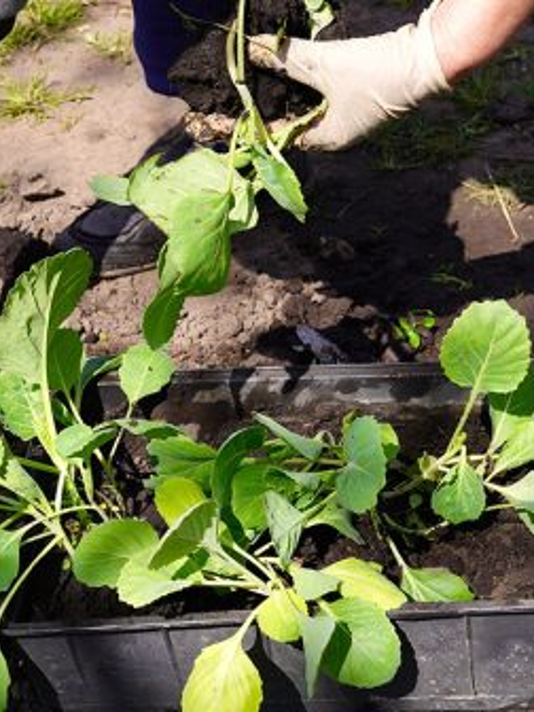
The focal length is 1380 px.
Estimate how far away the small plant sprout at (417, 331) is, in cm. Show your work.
Opposite edges: (392, 327), (437, 327)
Physical size: about 8.7 cm
Apparent size = 437 - 392 = 45 px
Distance = focal length * physical size / apparent size = 1380 * 8.7 / 45 = 266.8 cm
